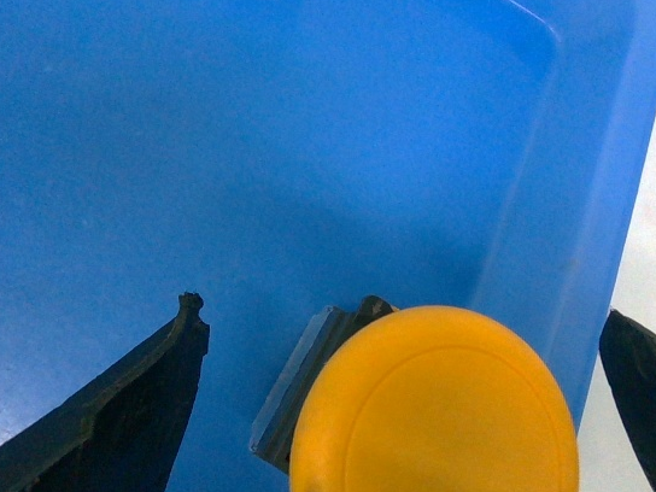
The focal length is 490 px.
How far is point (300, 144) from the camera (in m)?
0.143
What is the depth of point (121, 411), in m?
0.071
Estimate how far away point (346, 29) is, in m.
0.157
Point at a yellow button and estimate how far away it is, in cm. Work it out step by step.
Location: (437, 402)
Edges: (306, 400), (563, 400)
Size in the image = 563 − 306 = 257 px
True size ≈ 3.5 cm
Depth = focal length × true size ÷ size in the image = 490 × 3.5 ÷ 257 = 6.7 cm
